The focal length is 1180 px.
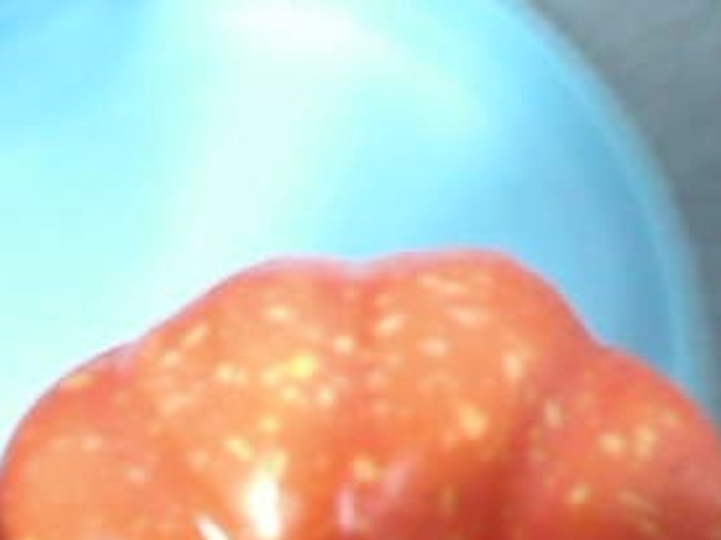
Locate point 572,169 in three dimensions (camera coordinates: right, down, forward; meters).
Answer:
(0.048, -0.023, 0.267)

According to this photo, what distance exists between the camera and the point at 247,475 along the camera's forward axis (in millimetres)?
96

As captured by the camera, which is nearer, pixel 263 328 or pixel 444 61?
pixel 263 328

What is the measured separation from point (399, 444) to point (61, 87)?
192mm

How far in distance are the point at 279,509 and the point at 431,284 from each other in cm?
2.6

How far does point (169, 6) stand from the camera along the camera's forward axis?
26.7 centimetres

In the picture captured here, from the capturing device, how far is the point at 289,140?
272 millimetres

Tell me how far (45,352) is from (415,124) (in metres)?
0.098

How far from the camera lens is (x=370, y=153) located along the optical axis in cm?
27.3

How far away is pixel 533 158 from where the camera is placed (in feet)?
0.888

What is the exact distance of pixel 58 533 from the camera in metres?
0.098

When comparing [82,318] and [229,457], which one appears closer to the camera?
[229,457]

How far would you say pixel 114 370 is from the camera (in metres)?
0.108

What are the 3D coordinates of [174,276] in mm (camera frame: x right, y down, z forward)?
(-42, 1, 264)

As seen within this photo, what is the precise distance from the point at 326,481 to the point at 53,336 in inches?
6.96

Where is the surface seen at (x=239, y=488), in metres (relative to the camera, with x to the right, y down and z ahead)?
(-0.010, 0.018, 0.096)

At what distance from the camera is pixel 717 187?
284 mm

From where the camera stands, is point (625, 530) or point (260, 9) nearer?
point (625, 530)

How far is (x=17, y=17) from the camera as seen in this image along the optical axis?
0.258 metres

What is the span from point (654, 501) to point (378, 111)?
183 mm
